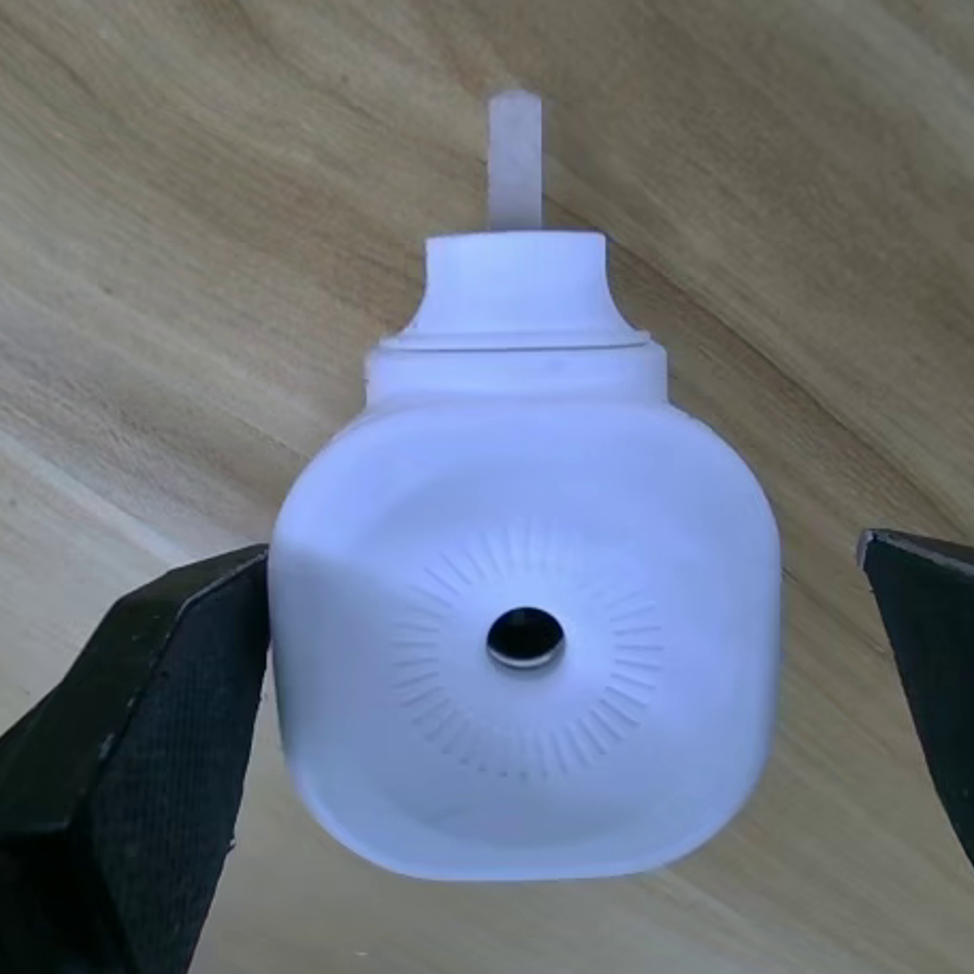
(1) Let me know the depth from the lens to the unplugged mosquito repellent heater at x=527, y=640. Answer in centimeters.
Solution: ~9.0 cm
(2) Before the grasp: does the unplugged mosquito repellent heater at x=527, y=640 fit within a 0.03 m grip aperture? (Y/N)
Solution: N
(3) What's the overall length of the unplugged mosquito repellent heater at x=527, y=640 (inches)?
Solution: ~3.8 in
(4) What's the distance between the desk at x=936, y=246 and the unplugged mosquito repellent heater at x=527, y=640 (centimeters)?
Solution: ~8.2 cm
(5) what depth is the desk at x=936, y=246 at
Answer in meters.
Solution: ~0.118 m
